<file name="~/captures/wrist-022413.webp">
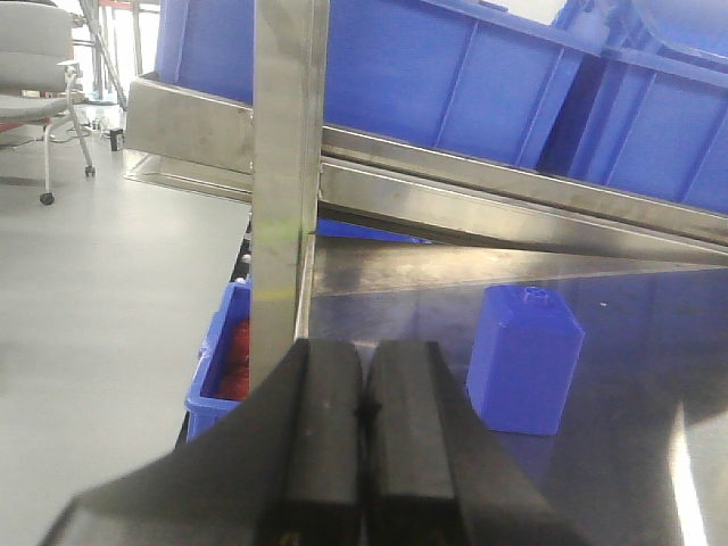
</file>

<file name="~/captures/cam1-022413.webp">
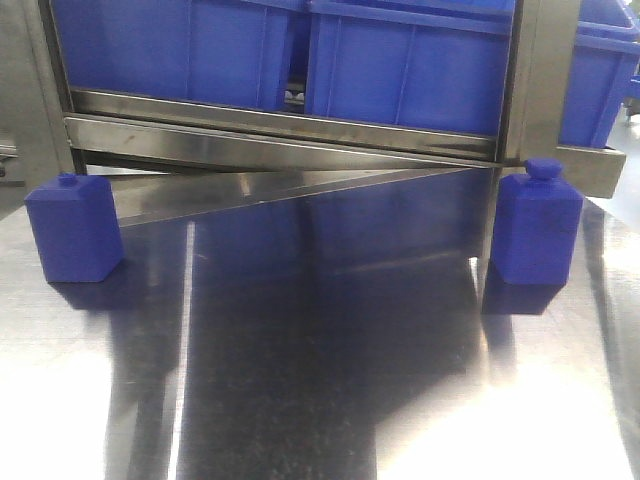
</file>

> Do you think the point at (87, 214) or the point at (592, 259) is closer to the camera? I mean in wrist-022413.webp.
The point at (592, 259) is nearer.
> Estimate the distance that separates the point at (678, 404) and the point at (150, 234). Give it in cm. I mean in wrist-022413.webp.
Best guess: 218.6 cm.
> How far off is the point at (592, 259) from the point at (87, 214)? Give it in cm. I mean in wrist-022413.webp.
230.8 cm or so.
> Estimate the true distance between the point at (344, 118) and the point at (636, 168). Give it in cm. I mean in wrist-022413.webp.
approx 33.1 cm
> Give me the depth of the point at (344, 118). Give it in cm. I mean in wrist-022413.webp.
60.2 cm.
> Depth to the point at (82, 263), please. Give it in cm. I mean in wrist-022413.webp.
The depth is 199.8 cm.
